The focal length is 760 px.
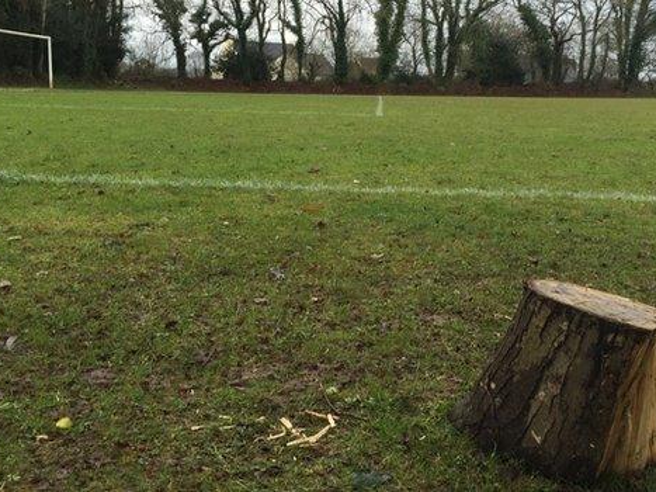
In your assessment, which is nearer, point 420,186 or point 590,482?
point 590,482

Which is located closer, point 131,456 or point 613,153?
point 131,456

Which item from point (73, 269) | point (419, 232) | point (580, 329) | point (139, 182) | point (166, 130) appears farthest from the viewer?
point (166, 130)

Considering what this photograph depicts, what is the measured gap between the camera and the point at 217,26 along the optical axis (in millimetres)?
47248

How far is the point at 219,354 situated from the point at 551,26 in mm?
51279

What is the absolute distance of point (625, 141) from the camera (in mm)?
11892

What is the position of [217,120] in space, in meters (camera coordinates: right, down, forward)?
(-2.25, -2.55, 15.49)

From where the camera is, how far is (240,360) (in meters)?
3.34

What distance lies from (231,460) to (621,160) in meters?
8.12

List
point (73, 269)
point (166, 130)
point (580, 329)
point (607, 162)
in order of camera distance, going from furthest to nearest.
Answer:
point (166, 130), point (607, 162), point (73, 269), point (580, 329)

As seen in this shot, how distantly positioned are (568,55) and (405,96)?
17912mm

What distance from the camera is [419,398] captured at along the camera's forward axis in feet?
9.87

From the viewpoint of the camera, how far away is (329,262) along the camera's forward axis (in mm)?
4697

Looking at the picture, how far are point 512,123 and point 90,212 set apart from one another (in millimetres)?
12077

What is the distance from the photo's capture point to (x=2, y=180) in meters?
7.06

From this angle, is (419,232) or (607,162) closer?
(419,232)

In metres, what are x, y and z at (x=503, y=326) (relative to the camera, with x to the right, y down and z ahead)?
(0.86, 0.40, 3.71)

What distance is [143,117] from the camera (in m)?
15.9

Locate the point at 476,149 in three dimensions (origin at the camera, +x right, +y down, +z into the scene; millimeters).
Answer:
(2055, -1328, 10415)

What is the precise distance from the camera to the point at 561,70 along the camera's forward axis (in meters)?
50.0

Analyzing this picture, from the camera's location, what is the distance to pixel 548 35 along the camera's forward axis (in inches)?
1945

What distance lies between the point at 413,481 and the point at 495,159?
24.1 ft

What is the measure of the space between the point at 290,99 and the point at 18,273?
26474 mm
